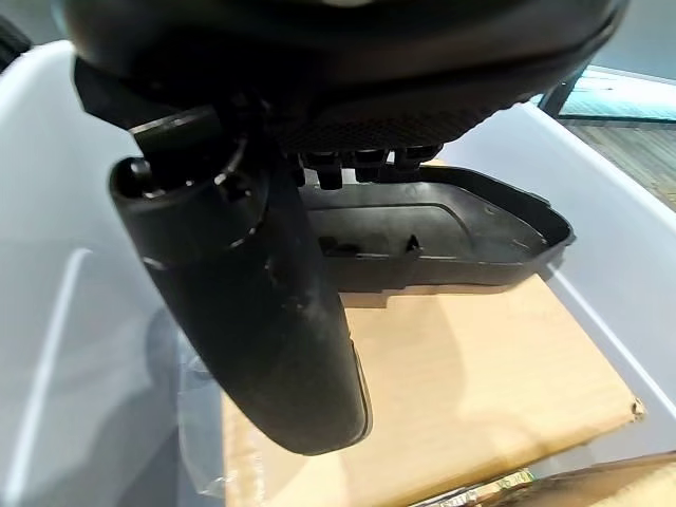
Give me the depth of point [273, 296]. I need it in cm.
About 6.5 cm.

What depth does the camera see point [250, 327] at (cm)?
It's 6.8 cm away.

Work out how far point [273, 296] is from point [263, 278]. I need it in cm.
Somewhere around 0.5 cm.

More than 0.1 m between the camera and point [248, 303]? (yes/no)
no

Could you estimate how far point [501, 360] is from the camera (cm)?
Point [501, 360] sits about 19.1 cm away.

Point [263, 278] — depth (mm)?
Its depth is about 62 mm.

